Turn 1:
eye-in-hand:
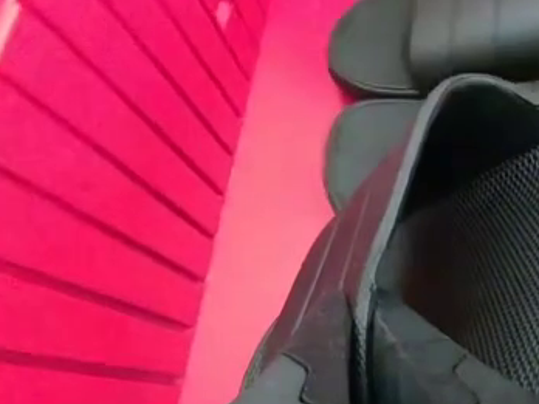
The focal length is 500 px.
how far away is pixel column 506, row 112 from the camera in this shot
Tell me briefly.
0.145 m or so.
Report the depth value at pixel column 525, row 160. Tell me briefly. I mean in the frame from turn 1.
0.156 m, roughly.
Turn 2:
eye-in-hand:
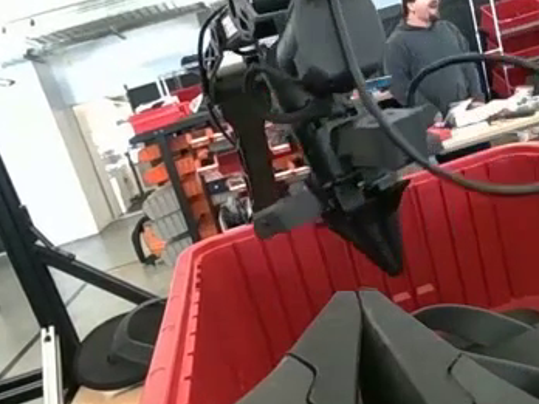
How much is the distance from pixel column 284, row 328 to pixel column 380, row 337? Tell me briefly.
Roughly 0.530 m.
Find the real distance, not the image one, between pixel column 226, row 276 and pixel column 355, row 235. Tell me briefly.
Best guess: 0.199 m.
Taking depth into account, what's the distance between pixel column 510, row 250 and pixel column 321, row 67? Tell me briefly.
My estimate is 0.397 m.
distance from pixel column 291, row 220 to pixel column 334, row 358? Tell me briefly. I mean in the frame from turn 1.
0.266 m
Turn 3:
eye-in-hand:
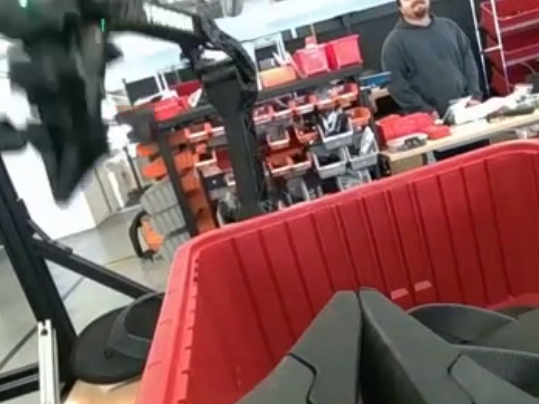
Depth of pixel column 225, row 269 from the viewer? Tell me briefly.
0.570 m.
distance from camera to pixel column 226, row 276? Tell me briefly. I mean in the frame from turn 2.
About 0.567 m.
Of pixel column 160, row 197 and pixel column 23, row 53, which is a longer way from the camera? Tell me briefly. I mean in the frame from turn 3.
Pixel column 160, row 197 lies farther out.
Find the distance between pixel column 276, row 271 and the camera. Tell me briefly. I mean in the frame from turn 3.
Somewhere near 0.583 m.
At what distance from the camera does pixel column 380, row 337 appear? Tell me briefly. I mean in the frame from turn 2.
0.079 m, roughly.
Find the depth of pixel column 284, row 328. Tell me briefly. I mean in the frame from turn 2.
The camera is 0.593 m from pixel column 284, row 328.
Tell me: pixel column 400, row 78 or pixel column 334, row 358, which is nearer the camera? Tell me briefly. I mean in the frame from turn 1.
Pixel column 334, row 358 is nearer the lens.
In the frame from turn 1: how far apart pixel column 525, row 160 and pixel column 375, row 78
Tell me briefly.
It comes to 0.194 m.
